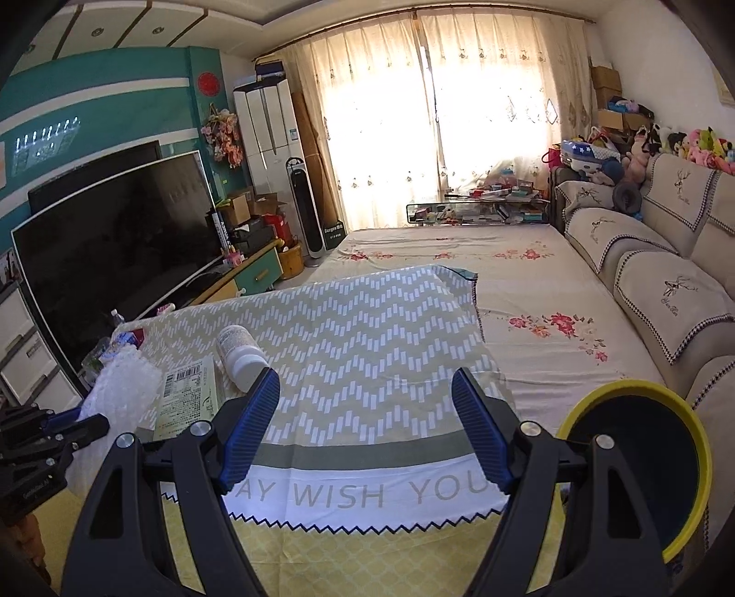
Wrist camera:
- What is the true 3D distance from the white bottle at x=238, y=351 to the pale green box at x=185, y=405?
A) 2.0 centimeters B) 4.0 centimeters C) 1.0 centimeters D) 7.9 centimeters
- D
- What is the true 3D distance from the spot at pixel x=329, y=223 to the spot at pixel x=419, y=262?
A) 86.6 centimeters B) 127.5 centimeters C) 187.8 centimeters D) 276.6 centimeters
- B
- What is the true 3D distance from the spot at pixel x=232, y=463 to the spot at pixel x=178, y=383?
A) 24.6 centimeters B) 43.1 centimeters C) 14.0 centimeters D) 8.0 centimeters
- A
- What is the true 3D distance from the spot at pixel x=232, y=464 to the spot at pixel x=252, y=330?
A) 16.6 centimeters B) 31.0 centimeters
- B
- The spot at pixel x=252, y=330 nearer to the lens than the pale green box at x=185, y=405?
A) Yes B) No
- B
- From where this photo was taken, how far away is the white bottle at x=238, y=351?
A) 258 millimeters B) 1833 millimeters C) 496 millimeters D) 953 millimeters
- A
